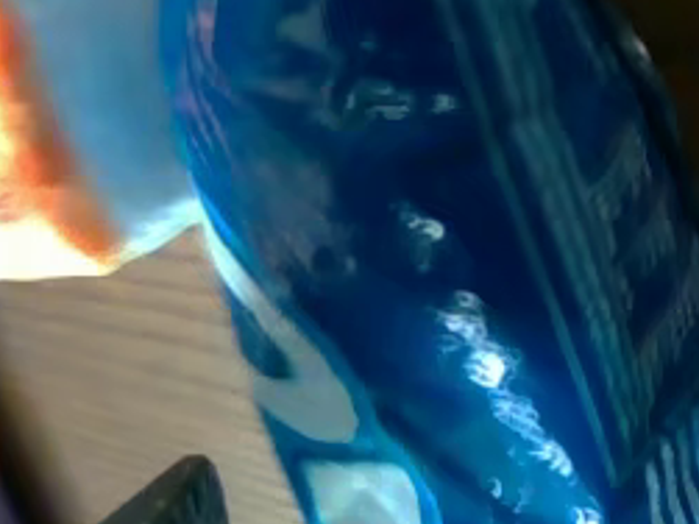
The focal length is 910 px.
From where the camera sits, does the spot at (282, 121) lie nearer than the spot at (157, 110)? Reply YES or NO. YES
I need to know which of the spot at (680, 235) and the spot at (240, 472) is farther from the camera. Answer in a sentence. Between the spot at (240, 472) and the spot at (680, 235), the one that lies farther from the camera is the spot at (240, 472).
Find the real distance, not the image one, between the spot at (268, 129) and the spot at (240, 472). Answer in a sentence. The direct distance between the spot at (268, 129) and the spot at (240, 472) works out to 94 millimetres.
